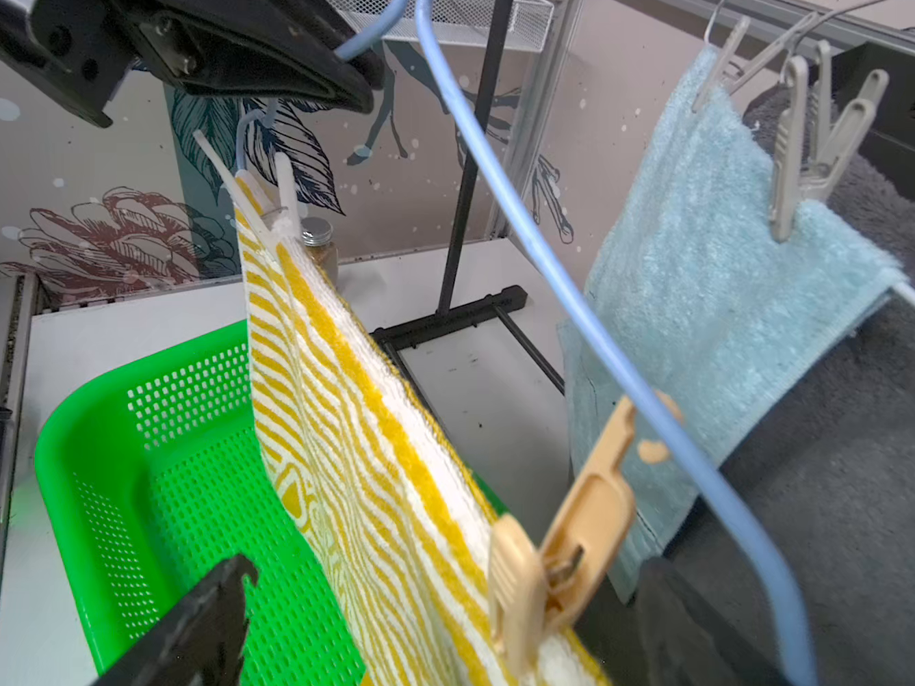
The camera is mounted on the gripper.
Where's the white clothespin seen at (835,141) relative to you, gripper frame, all three ways? Report lengths in inches. No need to be exact. -> 7 inches right, then 2 inches up, then 6 inches forward.
Relative to the gripper, how far over to the left or right is the striped towel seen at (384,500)? Report lengths in inches. No need to be exact. -> 1 inch left.
Which direction and how far sideways to align the fingertips with the green basket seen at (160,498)? Report lengths in inches. No need to be exact. -> 10 inches left.
For alignment with the tan clothespin seen at (543,583), would you move the gripper left or right? -> Right.
What's the approach-axis offset to the green basket from the fingertips? Report lengths in inches. No need to be exact. -> 10 inches.
